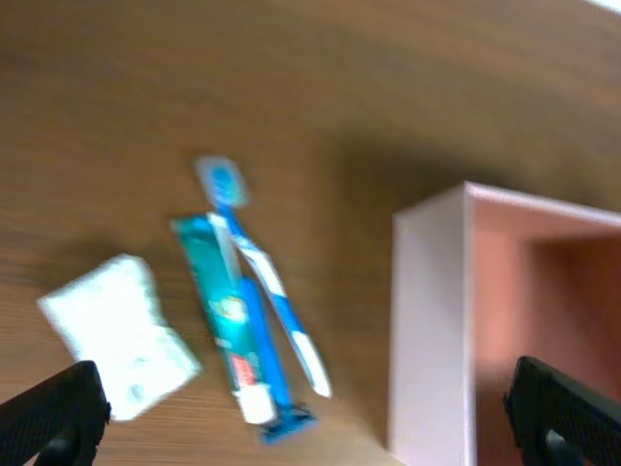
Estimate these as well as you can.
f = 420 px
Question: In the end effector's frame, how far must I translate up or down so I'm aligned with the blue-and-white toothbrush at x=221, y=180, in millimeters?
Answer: down: 29 mm

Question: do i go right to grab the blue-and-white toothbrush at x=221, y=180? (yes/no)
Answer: no

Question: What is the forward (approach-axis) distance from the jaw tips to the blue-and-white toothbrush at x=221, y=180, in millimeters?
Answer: 225 mm

